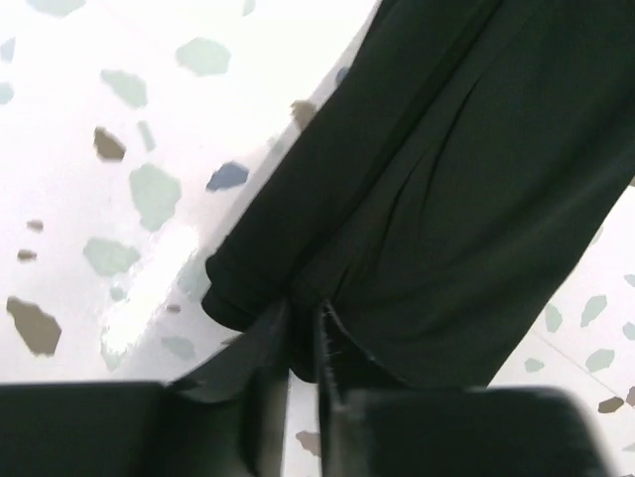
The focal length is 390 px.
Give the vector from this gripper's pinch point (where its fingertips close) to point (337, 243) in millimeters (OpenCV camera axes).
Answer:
(14, -24, 3)

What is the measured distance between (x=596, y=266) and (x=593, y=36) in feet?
0.317

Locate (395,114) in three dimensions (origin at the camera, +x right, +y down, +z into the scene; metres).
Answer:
(0.027, -0.047, 0.144)

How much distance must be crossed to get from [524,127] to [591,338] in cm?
10.6

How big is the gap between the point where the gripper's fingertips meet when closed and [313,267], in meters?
0.015

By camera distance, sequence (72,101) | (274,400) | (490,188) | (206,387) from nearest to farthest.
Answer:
1. (206,387)
2. (274,400)
3. (72,101)
4. (490,188)

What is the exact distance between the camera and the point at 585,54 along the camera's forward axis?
15.0 cm

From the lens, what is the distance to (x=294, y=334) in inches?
6.09

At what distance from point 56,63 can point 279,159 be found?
0.081 meters

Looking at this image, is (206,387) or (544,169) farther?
(544,169)

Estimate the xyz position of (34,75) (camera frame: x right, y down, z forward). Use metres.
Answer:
(-0.098, -0.056, 0.129)

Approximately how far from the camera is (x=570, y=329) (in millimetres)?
178

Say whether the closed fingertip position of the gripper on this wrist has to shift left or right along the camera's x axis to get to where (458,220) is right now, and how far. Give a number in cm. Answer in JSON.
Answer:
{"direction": "right", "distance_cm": 6.3}

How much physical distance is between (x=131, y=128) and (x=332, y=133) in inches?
2.82

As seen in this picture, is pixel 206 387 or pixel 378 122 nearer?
pixel 206 387

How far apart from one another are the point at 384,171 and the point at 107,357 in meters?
0.130

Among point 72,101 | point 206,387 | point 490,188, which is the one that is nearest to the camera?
point 206,387

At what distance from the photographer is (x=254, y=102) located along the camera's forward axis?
0.461ft

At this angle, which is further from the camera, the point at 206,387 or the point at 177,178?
the point at 177,178

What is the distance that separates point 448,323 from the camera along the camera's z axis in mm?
164

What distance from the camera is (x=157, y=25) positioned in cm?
13.1

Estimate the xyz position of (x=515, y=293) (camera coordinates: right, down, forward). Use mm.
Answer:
(83, 22, 166)

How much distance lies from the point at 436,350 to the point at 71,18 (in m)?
0.183

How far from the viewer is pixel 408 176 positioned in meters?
0.151

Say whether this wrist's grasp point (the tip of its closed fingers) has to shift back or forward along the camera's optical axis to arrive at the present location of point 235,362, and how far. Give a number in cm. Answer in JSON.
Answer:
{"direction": "back", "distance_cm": 6.3}

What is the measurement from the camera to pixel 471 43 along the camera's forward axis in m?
0.144

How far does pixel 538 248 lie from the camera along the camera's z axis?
0.534 feet
